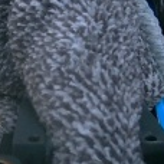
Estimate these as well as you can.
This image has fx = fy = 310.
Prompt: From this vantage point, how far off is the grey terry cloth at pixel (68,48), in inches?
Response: 3

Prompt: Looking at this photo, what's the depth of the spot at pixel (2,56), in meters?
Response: 0.09

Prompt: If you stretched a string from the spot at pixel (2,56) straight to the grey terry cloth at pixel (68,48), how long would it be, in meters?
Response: 0.03

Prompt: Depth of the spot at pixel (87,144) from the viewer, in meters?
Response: 0.06

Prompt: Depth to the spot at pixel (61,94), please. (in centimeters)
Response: 7

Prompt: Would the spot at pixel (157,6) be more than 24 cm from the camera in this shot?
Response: no

